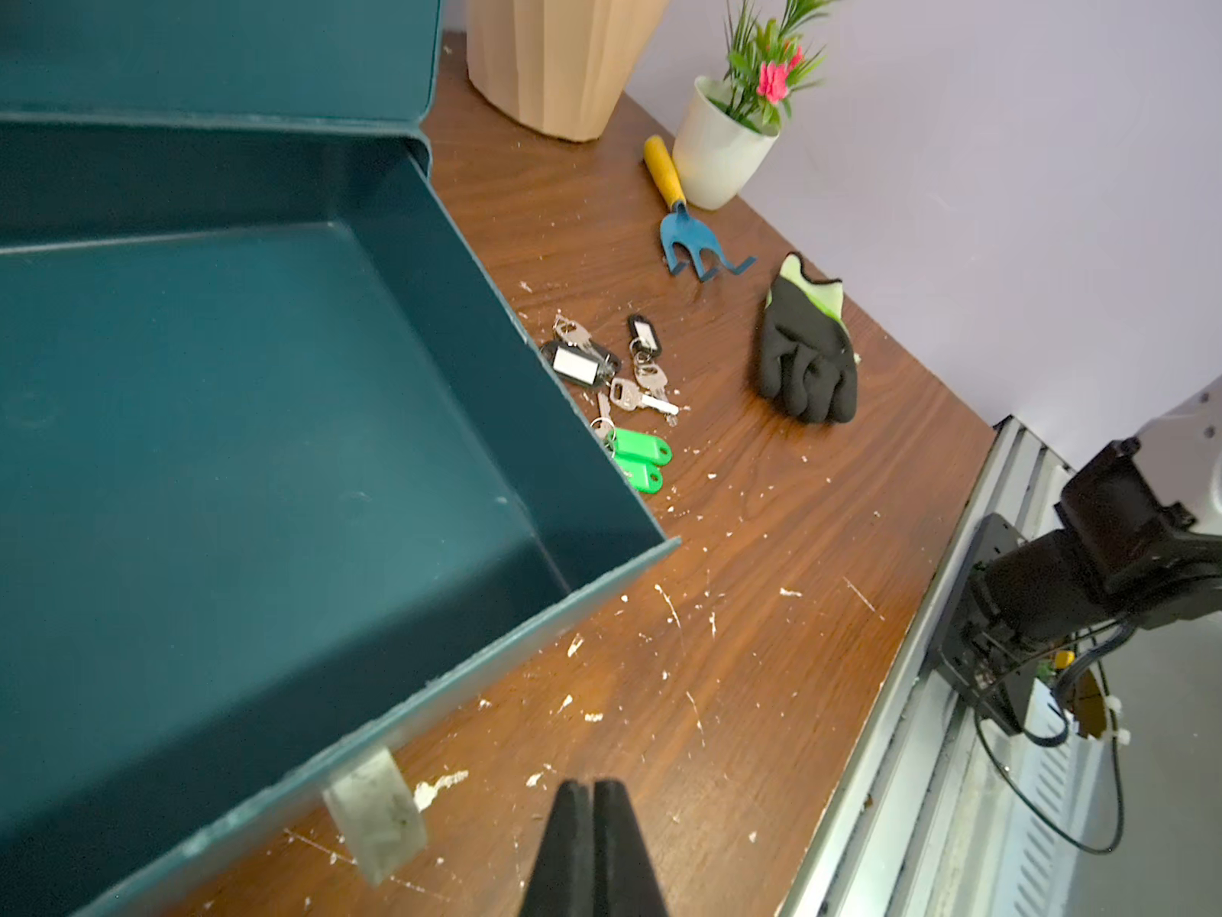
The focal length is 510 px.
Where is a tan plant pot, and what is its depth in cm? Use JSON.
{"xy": [550, 52], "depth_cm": 46.0}
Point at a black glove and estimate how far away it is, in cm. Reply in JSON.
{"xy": [809, 364], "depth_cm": 45.1}
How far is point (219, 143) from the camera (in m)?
0.158
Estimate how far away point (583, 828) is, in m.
0.078
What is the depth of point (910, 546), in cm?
40.7
